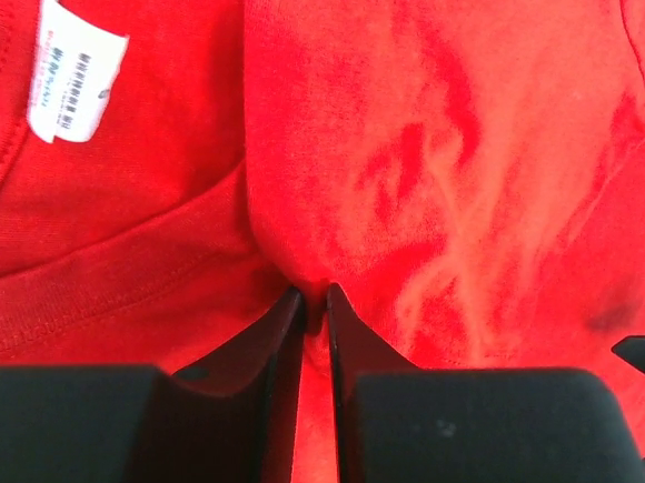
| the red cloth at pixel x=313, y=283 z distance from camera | 15 centimetres |
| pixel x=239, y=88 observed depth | 12 centimetres |
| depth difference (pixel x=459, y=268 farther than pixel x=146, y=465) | 13 centimetres |
